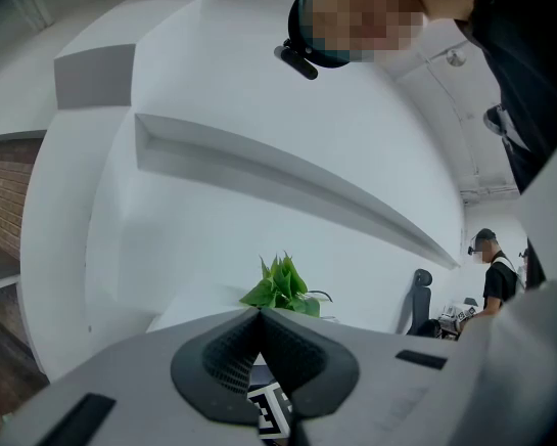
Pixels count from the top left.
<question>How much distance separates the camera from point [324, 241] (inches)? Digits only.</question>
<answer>30.3</answer>
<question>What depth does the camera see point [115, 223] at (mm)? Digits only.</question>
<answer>361</answer>
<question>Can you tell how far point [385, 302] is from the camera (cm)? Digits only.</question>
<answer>100.9</answer>
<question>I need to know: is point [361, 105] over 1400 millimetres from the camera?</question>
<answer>no</answer>
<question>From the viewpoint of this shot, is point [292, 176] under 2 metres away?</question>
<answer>yes</answer>
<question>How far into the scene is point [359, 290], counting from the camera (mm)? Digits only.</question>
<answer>871</answer>
